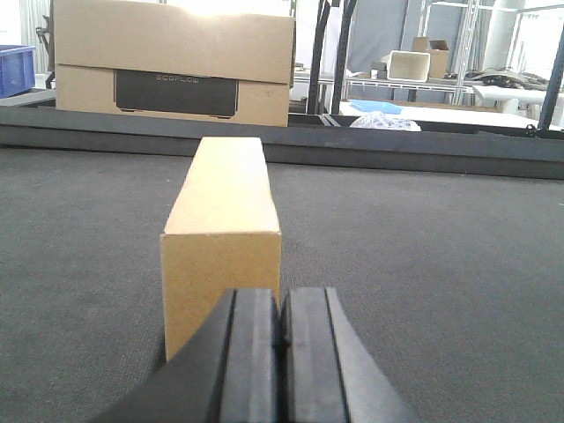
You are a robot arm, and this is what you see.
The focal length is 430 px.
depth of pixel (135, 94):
89.4 cm.
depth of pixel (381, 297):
44.9 cm.
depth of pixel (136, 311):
39.1 cm.
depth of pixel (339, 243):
56.7 cm.
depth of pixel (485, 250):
57.8 cm.
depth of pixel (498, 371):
35.5 cm.
